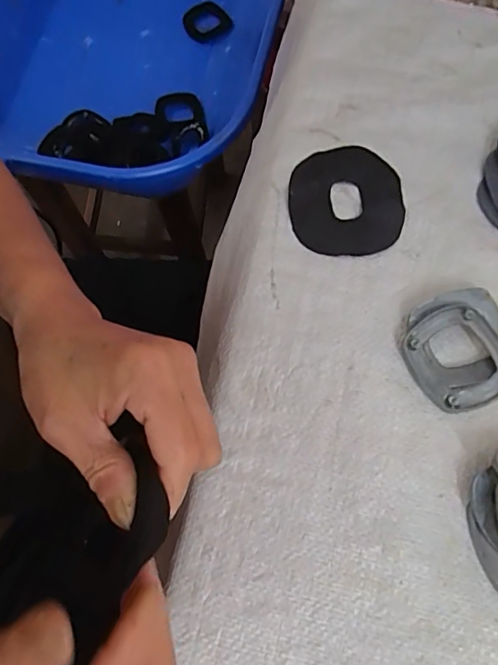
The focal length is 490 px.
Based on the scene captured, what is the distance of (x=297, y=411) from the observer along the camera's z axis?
30.3cm

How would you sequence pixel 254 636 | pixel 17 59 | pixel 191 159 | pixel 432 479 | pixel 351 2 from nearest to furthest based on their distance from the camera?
pixel 254 636 < pixel 432 479 < pixel 351 2 < pixel 191 159 < pixel 17 59

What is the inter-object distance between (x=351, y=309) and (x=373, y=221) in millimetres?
66

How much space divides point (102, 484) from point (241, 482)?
0.105m

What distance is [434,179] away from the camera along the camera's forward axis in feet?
1.174

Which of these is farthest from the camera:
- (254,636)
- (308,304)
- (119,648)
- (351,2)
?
(351,2)

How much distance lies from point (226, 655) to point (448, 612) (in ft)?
0.404

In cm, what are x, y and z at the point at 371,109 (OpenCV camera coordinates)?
(8.9, -16.3, 37.4)

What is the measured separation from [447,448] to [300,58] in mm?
310

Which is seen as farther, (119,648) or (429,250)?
(429,250)

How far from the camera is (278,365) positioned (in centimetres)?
31.0

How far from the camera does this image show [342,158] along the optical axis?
358mm

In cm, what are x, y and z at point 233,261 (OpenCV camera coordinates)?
(-1.2, -5.1, 35.9)

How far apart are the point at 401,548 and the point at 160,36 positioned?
727 millimetres

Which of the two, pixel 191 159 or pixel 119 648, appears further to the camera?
pixel 191 159

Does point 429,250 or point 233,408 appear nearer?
point 233,408

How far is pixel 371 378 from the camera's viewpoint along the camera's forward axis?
311 mm

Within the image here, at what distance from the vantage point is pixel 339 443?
0.297 m

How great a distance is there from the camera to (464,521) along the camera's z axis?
287 millimetres

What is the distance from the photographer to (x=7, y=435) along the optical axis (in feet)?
1.159

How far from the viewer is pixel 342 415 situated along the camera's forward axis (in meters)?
0.303

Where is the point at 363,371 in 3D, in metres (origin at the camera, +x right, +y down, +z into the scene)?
(0.071, 0.025, 0.312)

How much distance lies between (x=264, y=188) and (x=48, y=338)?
205 mm
